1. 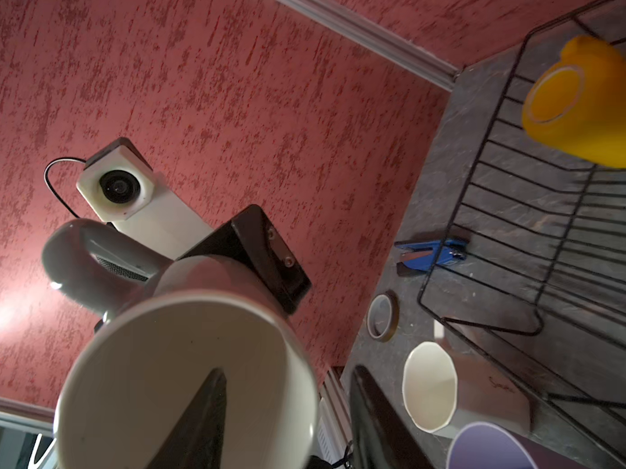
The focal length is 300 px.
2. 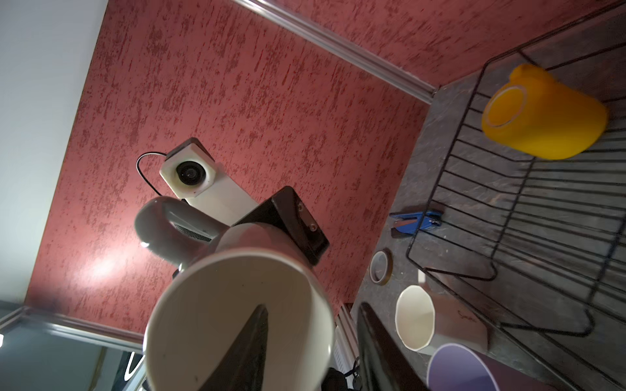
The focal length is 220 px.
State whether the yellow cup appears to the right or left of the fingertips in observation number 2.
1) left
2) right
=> 2
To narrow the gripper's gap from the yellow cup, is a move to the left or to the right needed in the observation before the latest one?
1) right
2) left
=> 1
